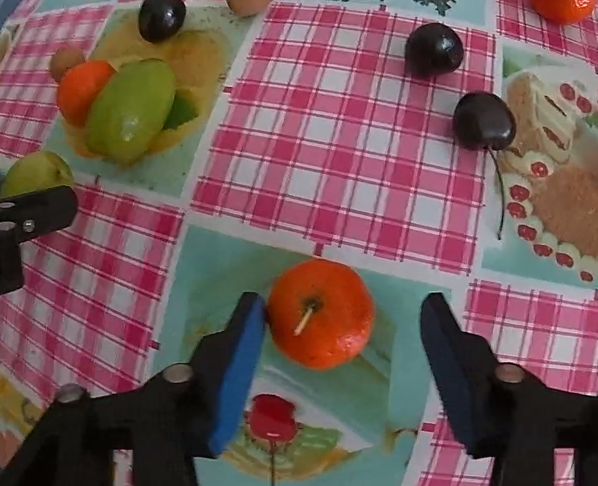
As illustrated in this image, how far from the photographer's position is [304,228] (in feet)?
0.498

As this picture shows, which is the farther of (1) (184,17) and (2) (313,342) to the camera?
(1) (184,17)

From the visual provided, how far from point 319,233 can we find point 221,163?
0.055 metres

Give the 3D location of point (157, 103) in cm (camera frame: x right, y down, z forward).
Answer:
(-6.5, -6.1, 15.3)

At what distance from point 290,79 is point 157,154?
73mm

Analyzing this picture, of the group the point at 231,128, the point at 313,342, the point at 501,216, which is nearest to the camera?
the point at 313,342

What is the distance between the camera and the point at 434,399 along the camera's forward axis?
0.426ft

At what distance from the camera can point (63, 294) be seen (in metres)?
0.168

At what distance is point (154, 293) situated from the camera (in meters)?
0.158

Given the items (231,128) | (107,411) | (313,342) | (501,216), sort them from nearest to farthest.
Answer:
(107,411), (313,342), (501,216), (231,128)

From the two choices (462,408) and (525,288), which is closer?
(462,408)

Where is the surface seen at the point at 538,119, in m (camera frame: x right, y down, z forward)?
(0.109, -0.055, 0.141)

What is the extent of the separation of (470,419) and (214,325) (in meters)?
0.109

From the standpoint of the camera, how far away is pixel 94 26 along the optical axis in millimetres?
203

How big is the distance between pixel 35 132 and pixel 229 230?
0.528ft

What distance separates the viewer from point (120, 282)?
163 millimetres

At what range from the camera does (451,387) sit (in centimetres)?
8.1

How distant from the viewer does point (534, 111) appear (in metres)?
0.142

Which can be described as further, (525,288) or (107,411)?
(525,288)

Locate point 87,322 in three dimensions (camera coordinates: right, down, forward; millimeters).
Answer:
(-104, 41, 162)

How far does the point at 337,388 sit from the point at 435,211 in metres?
0.080

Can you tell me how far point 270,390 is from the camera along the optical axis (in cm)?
14.1

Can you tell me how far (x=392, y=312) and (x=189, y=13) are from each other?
0.196 metres
